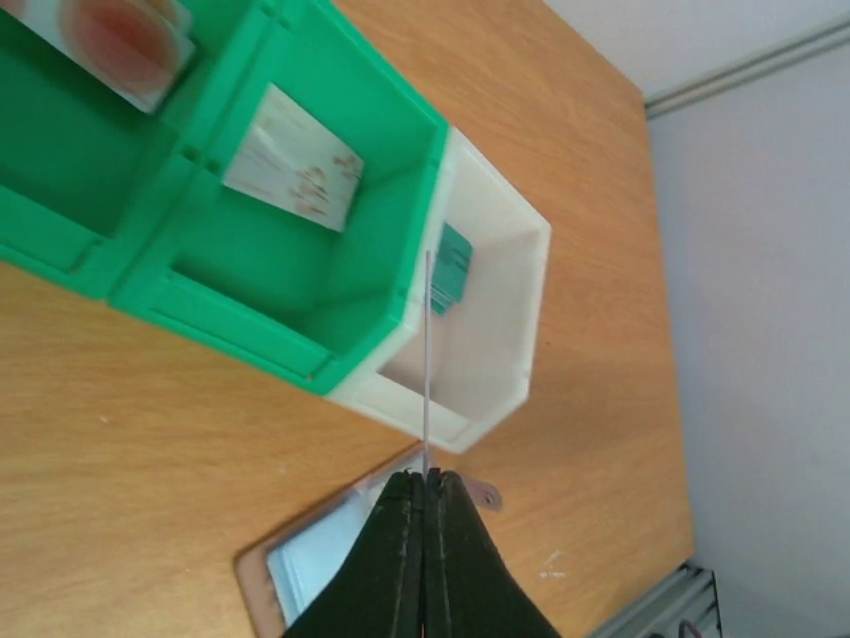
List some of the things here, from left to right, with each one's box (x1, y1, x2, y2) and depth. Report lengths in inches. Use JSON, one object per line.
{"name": "green plastic bin", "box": [0, 0, 283, 298], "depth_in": 9.7}
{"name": "white printed packet", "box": [15, 0, 194, 113], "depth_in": 10.0}
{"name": "green plastic bin", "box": [112, 0, 448, 395], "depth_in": 12.6}
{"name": "white printed packet", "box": [223, 85, 364, 231], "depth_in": 12.3}
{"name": "brown tray", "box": [234, 444, 424, 638], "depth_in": 10.9}
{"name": "white plastic bin", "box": [329, 129, 551, 453], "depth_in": 14.9}

